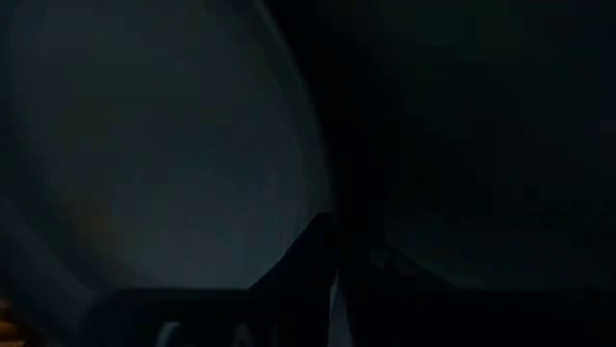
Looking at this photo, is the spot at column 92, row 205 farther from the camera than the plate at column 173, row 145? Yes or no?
Yes.

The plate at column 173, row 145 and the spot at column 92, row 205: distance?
About 7.9 cm.

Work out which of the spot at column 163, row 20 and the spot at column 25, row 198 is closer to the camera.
The spot at column 163, row 20.

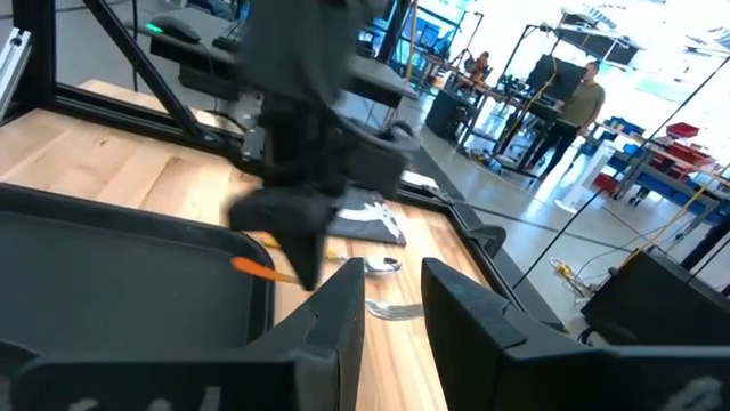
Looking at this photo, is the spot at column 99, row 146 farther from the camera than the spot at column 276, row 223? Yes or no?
Yes.

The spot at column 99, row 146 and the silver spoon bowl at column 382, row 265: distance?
About 45.2 cm.

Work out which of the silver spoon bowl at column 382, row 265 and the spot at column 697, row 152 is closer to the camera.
The silver spoon bowl at column 382, row 265.

